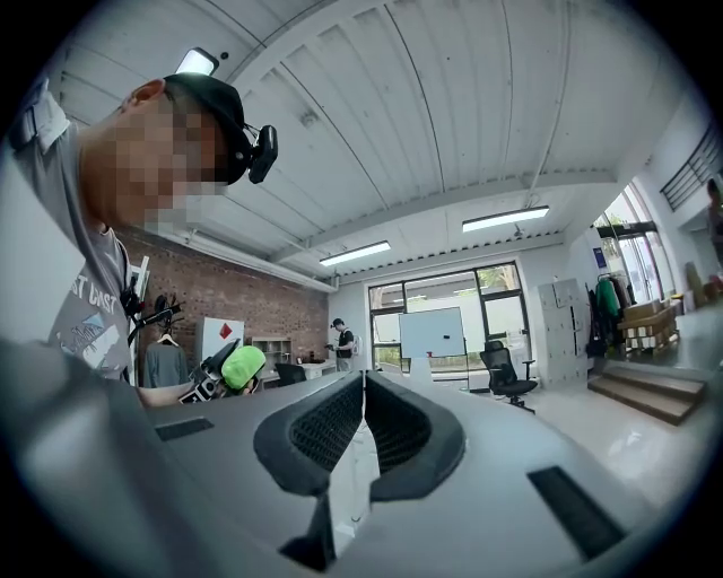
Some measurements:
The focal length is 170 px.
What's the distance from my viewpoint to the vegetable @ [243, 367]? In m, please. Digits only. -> 0.276
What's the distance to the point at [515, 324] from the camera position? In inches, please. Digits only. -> 91.3
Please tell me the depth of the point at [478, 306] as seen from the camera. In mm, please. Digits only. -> 3221
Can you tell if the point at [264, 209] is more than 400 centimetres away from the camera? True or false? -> False.
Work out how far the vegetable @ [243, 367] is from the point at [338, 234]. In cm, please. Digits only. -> 229.0
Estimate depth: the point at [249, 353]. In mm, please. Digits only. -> 301
